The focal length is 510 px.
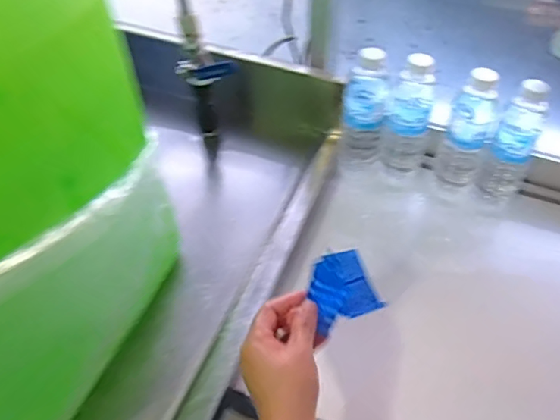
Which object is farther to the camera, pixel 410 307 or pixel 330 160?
pixel 330 160

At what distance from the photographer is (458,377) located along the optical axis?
0.586 m

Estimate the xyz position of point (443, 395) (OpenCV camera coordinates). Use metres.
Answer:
(0.187, 0.211, 0.572)

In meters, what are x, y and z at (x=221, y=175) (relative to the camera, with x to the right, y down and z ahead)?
(-0.086, -0.053, 0.782)

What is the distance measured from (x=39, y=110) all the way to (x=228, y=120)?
46.8cm

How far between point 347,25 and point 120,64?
0.357 m

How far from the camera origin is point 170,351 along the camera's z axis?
569 millimetres

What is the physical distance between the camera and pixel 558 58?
1.963 feet

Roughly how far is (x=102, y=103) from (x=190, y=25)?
0.851 ft

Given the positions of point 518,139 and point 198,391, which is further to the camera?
point 518,139

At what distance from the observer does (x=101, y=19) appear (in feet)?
1.348

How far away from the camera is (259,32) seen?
801 millimetres

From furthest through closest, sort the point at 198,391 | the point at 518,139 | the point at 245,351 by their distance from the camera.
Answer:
the point at 518,139
the point at 198,391
the point at 245,351

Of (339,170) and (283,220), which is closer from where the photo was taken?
(283,220)

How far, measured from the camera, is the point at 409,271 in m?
0.664

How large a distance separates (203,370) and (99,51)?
0.324 meters

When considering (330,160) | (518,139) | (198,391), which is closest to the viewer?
(198,391)

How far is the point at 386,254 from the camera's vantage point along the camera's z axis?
0.681m

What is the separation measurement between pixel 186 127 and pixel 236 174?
112 millimetres

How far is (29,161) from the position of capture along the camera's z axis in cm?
36.6

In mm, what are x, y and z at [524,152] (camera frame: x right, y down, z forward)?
(323, -76, 633)

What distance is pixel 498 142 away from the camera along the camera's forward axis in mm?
634

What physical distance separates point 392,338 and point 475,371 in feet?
0.346
